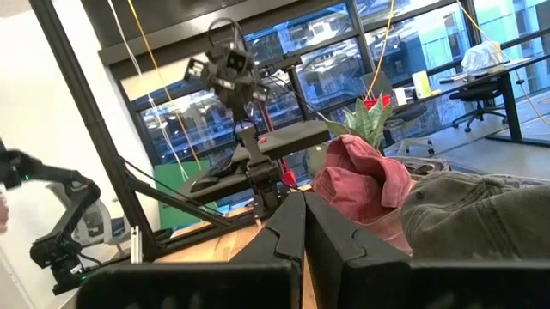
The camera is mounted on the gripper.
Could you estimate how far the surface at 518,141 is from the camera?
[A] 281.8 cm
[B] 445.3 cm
A
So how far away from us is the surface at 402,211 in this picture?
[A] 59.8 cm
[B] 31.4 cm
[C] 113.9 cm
B
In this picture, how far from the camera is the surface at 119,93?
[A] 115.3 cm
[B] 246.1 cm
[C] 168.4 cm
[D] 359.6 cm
D
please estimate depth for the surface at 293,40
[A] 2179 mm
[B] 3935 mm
B
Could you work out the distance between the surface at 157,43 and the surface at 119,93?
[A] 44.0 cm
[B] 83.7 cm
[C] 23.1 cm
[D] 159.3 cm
B
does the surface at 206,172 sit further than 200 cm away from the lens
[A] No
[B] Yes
A
